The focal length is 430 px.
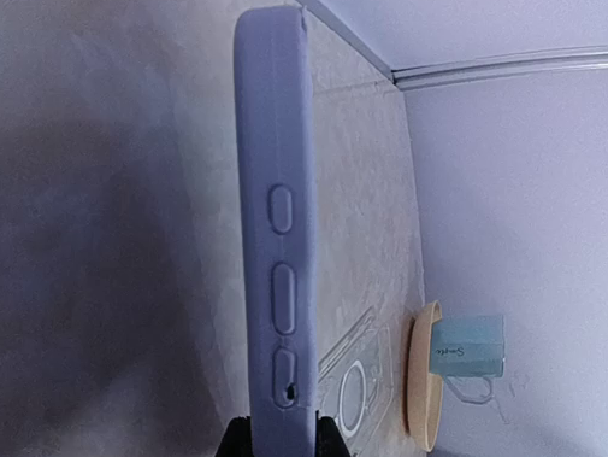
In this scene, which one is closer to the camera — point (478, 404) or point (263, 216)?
point (263, 216)

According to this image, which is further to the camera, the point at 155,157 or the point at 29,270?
the point at 155,157

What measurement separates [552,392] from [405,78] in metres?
0.61

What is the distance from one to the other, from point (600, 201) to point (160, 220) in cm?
70.2

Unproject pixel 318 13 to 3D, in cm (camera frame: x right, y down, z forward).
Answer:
(1.4, -17.2, 31.4)

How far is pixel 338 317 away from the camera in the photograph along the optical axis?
263mm

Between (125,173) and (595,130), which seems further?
(595,130)

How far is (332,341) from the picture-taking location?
25.2cm

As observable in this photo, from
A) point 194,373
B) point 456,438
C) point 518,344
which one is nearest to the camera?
point 194,373

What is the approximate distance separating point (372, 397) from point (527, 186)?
476 millimetres

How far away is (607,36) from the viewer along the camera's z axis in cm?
46.4

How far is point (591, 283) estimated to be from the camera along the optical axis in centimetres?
60.1

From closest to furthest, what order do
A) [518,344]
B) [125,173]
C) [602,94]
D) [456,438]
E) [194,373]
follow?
[125,173]
[194,373]
[602,94]
[518,344]
[456,438]

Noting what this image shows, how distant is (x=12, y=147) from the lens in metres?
0.08

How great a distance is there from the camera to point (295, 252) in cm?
6.3

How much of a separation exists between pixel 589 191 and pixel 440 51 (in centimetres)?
33.3

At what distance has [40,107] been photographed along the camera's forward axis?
0.08 meters

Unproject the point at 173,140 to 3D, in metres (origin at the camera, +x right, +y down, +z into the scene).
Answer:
(-0.042, -0.028, 0.131)

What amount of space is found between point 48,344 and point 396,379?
0.39 meters

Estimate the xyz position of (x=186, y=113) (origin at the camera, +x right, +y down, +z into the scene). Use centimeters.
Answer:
(-4.0, -3.9, 13.7)

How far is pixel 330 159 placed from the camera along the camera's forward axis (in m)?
0.27

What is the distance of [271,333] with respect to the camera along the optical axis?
6.5 centimetres

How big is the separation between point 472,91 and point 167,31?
627 mm
